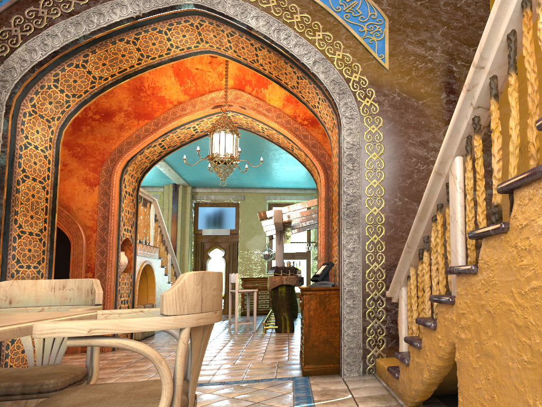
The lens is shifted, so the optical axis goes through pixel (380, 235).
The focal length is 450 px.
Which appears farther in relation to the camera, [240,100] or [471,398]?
[240,100]

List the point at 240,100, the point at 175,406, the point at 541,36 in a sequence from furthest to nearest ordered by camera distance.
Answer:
1. the point at 240,100
2. the point at 541,36
3. the point at 175,406

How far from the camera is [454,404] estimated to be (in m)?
4.04

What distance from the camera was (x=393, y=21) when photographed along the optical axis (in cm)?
585

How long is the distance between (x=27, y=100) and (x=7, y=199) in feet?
3.84

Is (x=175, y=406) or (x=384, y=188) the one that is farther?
(x=384, y=188)

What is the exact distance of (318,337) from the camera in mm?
5372

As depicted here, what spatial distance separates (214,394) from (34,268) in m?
2.85

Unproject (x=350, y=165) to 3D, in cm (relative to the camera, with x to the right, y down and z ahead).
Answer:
(-37, -85, 545)

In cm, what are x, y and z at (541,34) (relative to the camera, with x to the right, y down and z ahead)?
(71, -90, 202)

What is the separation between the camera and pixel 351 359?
5243 mm

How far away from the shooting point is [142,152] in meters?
8.36

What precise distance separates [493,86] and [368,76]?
3.51 m

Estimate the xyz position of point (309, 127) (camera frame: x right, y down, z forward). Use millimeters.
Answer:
(-1392, -2092, 8756)

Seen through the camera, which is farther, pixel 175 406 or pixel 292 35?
pixel 292 35

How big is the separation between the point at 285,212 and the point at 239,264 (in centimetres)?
680

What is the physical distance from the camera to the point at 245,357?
6.76 m

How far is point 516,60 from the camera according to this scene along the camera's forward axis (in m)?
2.31

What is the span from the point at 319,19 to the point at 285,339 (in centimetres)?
571

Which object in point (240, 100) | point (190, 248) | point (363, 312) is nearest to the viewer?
point (363, 312)

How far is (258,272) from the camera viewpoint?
15.8 metres

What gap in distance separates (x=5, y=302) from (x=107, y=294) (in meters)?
5.62

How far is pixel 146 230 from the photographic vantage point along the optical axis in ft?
32.8
